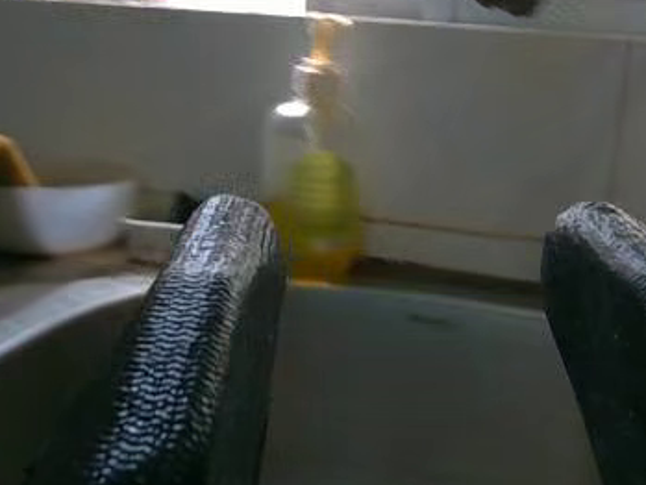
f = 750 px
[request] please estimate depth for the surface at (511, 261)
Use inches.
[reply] About 21.6 inches.
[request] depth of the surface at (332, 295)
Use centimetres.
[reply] About 52.0 centimetres from the camera.
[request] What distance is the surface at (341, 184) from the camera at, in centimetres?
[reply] It's about 50.3 centimetres away.
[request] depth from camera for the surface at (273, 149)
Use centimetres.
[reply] The surface at (273, 149) sits about 51.9 centimetres away.
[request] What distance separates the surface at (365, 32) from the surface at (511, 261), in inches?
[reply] About 7.9 inches apart.
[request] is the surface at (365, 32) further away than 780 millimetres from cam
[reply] nope
